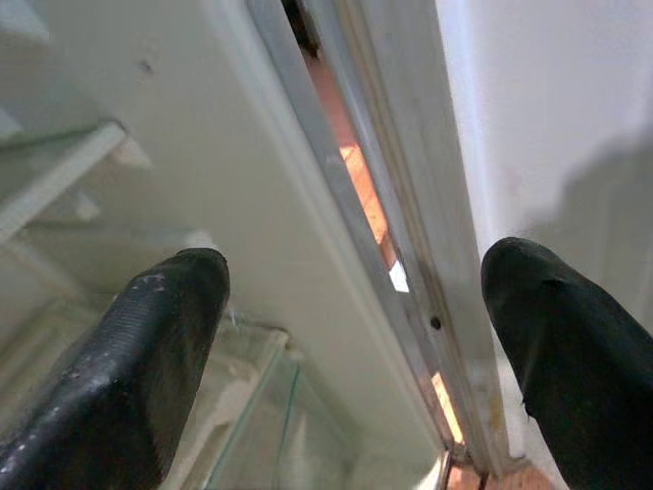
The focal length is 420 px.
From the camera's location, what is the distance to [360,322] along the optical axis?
263 millimetres

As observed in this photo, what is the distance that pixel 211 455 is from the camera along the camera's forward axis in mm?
247

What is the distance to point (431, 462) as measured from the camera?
0.41 meters

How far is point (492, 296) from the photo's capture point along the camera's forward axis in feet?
0.31

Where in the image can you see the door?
(408, 255)

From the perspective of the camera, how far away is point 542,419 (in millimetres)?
77

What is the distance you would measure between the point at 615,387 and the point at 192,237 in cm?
22.6

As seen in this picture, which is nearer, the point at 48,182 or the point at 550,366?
the point at 550,366

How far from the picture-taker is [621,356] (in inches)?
2.40

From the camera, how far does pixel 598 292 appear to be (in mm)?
71

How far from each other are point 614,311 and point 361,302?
0.603 feet

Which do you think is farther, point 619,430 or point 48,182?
point 48,182

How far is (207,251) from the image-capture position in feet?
0.31

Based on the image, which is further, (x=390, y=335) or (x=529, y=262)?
(x=390, y=335)

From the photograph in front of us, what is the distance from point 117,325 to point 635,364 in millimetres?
77

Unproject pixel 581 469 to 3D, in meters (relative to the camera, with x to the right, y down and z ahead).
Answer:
(0.041, 0.037, 0.067)

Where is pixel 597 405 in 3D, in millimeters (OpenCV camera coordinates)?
(41, 25, 63)

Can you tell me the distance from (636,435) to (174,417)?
0.07 m
